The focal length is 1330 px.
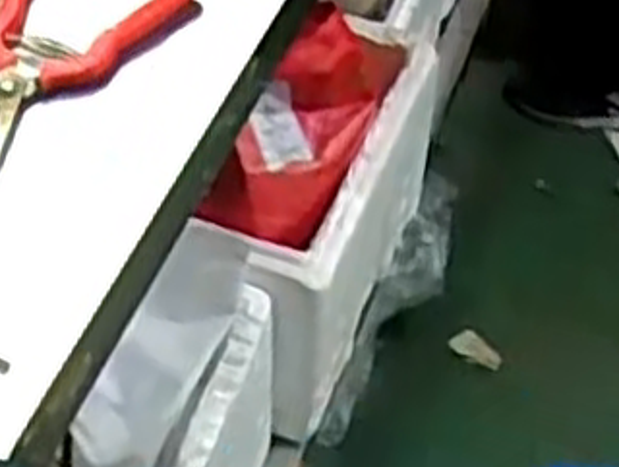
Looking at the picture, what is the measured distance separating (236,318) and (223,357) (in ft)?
0.107

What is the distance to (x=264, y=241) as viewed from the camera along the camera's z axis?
1.087 m

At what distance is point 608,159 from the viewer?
1832 millimetres

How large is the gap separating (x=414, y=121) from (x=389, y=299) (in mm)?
306

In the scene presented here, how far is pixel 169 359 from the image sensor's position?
1052 millimetres

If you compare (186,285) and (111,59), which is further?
(186,285)

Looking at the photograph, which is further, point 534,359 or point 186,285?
point 534,359

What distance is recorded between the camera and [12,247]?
25.01 inches

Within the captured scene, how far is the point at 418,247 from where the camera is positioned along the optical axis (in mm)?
1563

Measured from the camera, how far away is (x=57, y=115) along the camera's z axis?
70.8cm

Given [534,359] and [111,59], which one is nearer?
[111,59]

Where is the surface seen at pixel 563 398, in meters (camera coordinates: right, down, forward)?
(0.309, 0.200, 1.600)

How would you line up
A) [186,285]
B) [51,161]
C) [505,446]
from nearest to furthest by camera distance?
1. [51,161]
2. [186,285]
3. [505,446]

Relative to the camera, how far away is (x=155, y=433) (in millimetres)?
1044

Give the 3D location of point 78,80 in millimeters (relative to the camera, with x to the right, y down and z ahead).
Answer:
(-122, -81, 708)

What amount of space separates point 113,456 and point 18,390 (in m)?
0.485

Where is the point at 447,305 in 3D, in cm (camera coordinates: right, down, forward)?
(17.2, 8.9, 164.6)

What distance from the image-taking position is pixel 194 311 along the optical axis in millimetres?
1055

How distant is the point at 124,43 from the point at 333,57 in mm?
414

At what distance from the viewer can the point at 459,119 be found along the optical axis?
73.62 inches

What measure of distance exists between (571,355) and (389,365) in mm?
228

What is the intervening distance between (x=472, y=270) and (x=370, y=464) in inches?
12.10

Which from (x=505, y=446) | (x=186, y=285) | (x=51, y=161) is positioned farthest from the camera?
(x=505, y=446)
